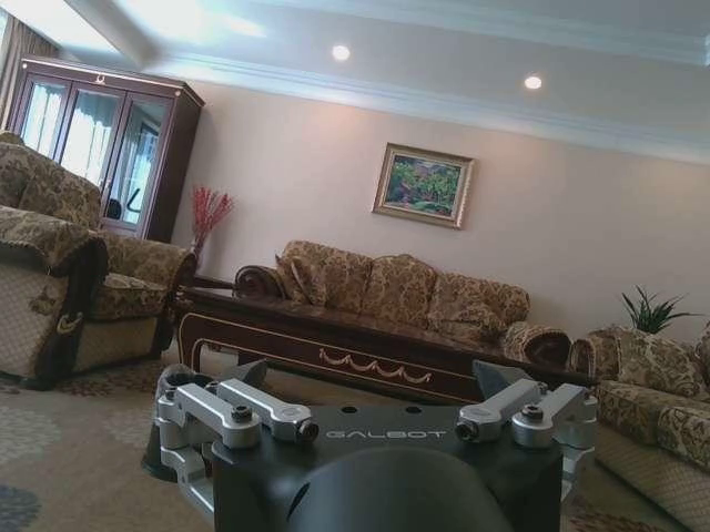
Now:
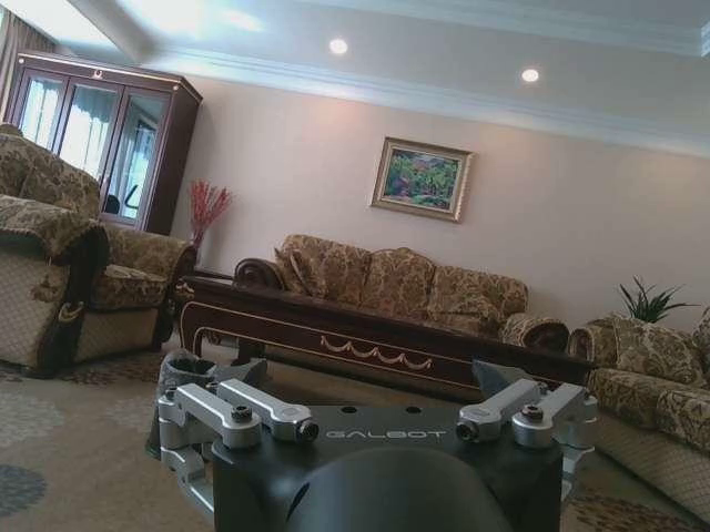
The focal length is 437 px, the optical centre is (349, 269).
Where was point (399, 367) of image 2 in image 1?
[399, 381]
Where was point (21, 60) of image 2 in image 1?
[25, 65]
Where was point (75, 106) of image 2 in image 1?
[78, 111]
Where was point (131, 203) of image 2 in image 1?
[133, 207]
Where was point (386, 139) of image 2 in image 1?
[388, 145]
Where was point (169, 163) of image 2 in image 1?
[170, 168]
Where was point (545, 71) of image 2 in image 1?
[548, 78]
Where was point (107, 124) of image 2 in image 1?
[109, 129]
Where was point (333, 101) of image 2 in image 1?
[335, 107]
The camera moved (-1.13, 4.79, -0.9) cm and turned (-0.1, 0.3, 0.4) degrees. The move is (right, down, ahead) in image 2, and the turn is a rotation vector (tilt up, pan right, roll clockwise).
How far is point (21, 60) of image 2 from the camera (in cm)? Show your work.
Same point in image 1: (25, 65)
Lens distortion: small
Without the rotation = (25, 65) rotated by (0.1, -0.3, -0.4) degrees = (20, 66)
Disparity in y = 66 - 60 = 6 px, too small to triangulate
Estimated depth ≈ 387.4 cm
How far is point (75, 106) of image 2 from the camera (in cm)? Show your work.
Same point in image 1: (78, 111)
Lens distortion: small
Without the rotation = (78, 111) rotated by (0.1, -0.3, -0.4) degrees = (74, 112)
Disparity in y = 112 - 106 = 6 px, too small to triangulate
Estimated depth ≈ 383.0 cm
